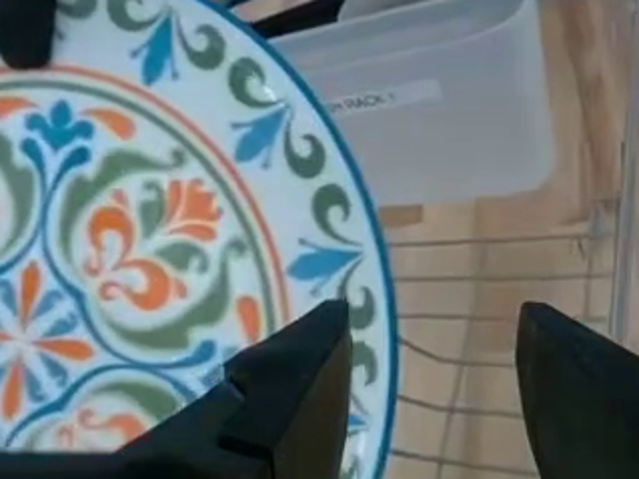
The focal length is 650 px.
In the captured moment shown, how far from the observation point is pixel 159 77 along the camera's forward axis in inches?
6.90

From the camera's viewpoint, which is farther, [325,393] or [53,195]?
[53,195]

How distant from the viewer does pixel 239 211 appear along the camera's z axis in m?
0.172

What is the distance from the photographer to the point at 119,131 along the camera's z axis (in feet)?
0.592

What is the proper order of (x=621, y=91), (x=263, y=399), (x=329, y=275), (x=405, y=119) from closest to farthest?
(x=263, y=399) → (x=329, y=275) → (x=405, y=119) → (x=621, y=91)

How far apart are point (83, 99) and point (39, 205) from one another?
3.2cm

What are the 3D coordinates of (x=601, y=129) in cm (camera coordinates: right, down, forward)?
(19.2, -7.5, 42.8)

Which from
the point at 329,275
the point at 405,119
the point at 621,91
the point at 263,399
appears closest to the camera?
the point at 263,399

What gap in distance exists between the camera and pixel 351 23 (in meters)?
0.372

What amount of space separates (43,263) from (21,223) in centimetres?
1.3

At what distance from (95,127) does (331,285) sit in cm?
8.0

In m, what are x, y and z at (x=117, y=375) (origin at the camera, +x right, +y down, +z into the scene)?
(-0.054, 0.037, 0.178)

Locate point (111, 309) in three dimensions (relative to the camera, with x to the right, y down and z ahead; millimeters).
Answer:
(-56, 19, 180)

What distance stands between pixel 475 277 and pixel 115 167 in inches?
10.68

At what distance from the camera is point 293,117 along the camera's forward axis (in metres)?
0.165

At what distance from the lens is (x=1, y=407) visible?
0.182 m

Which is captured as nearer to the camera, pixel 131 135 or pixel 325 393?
pixel 325 393

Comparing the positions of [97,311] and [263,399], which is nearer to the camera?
[263,399]

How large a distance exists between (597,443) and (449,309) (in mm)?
324

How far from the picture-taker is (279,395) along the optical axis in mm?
72

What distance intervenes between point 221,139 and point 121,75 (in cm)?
3.4

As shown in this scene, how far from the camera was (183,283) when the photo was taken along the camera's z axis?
17.6cm

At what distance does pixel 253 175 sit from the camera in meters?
0.170
